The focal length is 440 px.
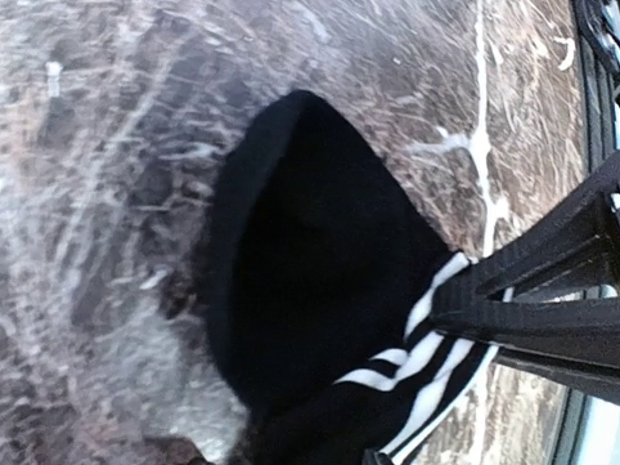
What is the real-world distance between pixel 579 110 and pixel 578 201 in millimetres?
178

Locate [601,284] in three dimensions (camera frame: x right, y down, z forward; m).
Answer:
(0.097, 0.016, 0.125)

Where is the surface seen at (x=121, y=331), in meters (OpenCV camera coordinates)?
(-0.040, 0.021, 0.086)

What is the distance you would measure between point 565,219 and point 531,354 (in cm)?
4.0

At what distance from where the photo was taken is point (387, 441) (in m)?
0.10

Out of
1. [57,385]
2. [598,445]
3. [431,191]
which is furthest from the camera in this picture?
[598,445]

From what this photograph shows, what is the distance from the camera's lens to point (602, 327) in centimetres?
8.3

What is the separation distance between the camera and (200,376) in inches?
3.76

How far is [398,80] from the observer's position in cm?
14.2

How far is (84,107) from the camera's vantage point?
0.278 feet

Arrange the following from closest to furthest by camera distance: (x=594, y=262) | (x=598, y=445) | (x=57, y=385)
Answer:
(x=57, y=385)
(x=594, y=262)
(x=598, y=445)

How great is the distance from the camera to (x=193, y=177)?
0.10 metres

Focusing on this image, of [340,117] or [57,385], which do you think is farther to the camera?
[340,117]

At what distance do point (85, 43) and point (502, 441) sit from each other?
0.680 feet

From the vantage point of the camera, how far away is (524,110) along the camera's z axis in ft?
0.64

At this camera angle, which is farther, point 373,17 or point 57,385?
point 373,17

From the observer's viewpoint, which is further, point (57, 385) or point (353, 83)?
point (353, 83)

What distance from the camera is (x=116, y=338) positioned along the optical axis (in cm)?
8.6

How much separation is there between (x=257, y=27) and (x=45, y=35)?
0.185ft

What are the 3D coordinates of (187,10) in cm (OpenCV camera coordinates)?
(-3.1, -5.7, 10.0)

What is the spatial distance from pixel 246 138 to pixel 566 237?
9.5 centimetres

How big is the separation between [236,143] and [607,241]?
113mm

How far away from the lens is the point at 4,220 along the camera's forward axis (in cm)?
7.4
